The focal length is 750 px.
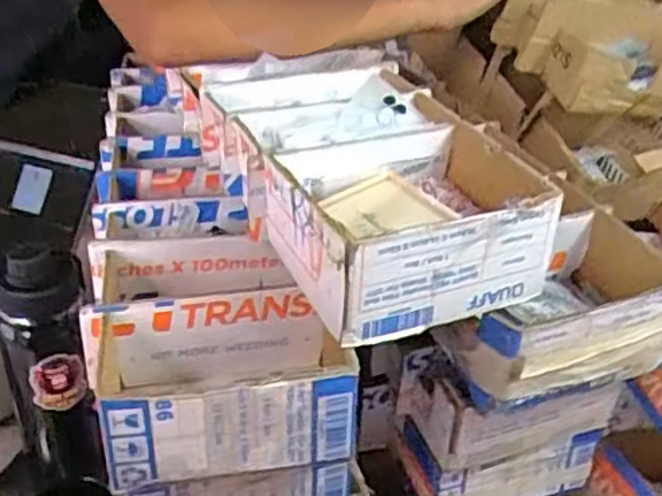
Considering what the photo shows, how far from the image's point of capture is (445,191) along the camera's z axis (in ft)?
1.924

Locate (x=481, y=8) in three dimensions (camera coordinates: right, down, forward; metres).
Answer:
(0.154, -0.245, 0.771)

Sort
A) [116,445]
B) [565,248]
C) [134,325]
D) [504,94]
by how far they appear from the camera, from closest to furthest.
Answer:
[116,445] < [134,325] < [565,248] < [504,94]

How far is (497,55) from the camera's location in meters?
0.807

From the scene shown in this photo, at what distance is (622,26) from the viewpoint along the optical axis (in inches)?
28.42

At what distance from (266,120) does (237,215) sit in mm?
84

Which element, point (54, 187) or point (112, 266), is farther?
point (54, 187)

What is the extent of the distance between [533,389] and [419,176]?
0.590 ft

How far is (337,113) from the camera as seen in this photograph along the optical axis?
0.598 metres

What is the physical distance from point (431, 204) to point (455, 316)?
8.9 cm

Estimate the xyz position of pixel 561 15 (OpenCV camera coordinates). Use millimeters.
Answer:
(214, -215, 700)

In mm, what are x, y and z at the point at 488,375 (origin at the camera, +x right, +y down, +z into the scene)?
(110, 89, 531)

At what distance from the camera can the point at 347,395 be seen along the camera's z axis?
47.1cm

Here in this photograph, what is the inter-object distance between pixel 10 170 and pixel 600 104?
71.1 cm

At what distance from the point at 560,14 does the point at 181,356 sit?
0.462 meters

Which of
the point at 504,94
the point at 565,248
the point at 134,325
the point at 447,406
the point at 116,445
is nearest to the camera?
the point at 116,445

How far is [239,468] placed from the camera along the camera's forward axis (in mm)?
478

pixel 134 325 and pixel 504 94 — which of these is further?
pixel 504 94

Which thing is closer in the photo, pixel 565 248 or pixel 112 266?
pixel 112 266

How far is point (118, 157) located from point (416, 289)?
1.368ft

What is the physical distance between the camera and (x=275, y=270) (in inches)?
24.03

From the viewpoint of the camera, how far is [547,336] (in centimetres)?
51.6

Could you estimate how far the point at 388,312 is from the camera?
1.553 ft
